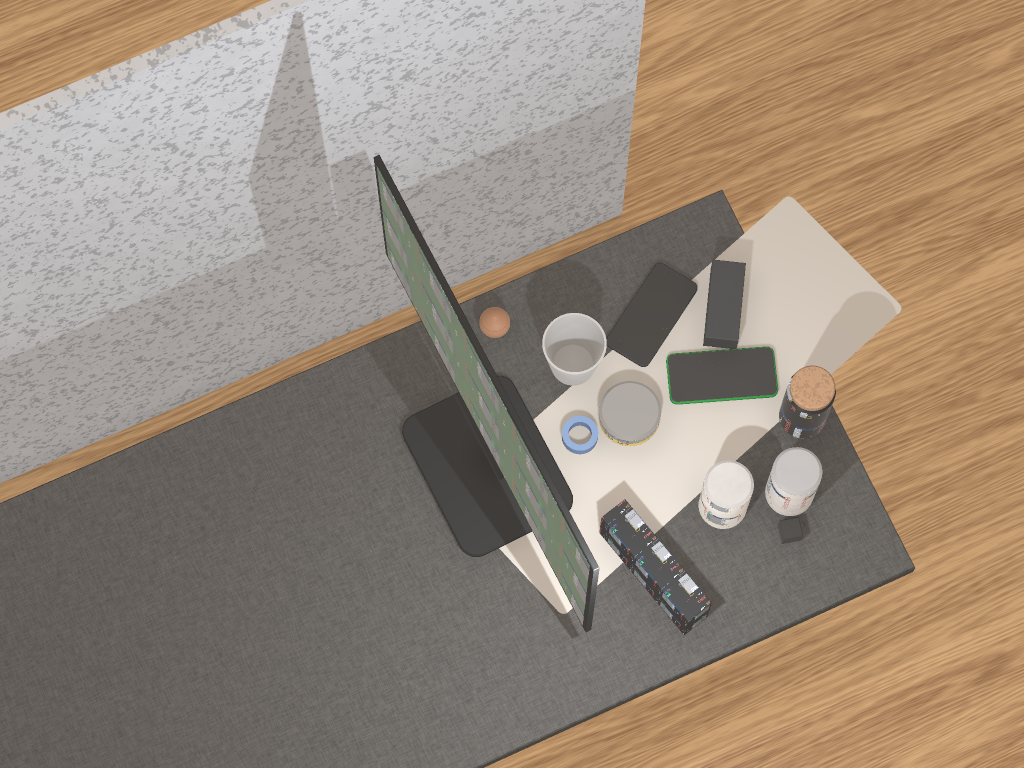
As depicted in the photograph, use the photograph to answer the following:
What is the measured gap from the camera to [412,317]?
478.6 centimetres

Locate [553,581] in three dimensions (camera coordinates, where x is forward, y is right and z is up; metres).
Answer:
(3.822, 0.056, -0.267)

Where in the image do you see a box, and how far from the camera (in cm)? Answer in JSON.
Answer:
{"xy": [654, 567], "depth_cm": 373.6}

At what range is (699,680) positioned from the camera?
15.120 feet

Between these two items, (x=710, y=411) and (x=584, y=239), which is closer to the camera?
(x=710, y=411)

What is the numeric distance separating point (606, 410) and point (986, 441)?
109.5cm

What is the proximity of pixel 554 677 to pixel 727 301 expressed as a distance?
1.870ft

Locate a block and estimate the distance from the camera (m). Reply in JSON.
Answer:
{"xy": [724, 304], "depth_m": 3.892}

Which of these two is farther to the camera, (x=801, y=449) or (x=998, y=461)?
(x=998, y=461)

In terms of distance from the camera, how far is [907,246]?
15.822 feet

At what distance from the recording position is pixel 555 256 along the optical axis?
189.65 inches

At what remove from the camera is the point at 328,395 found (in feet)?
12.79

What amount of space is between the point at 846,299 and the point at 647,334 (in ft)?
0.93

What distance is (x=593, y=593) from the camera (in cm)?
343.9

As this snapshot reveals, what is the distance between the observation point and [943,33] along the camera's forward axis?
493.5 centimetres

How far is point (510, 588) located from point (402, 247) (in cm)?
52.0

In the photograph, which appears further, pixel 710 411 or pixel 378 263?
pixel 378 263

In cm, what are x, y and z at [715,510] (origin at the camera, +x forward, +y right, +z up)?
(375.9, 27.0, -16.8)

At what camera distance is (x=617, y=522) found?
12.315 ft
